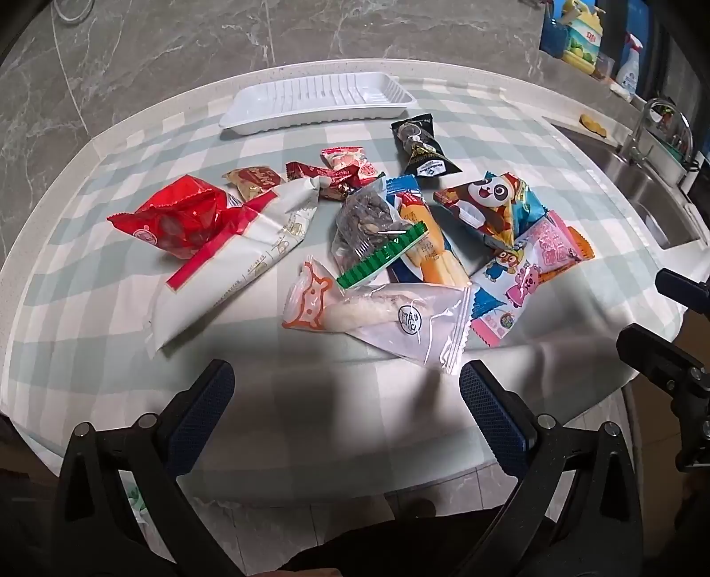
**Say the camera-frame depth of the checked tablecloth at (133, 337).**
Approximately 16.3 centimeters

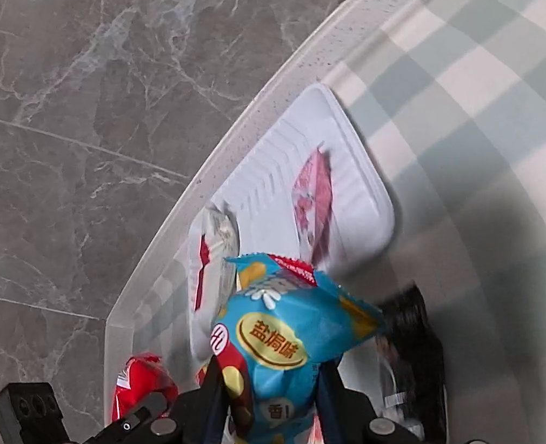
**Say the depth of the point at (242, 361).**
Approximately 9.5 centimeters

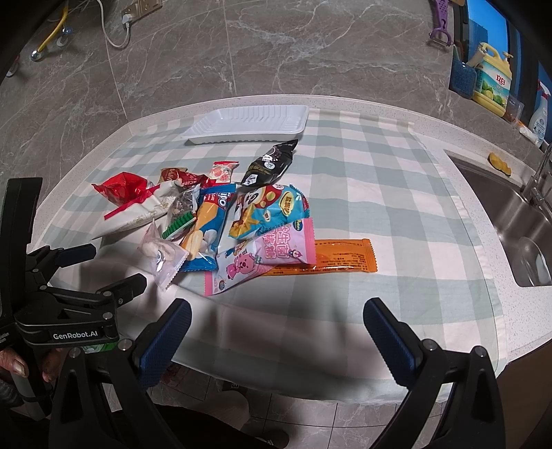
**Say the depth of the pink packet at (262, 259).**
Approximately 19.2 centimeters

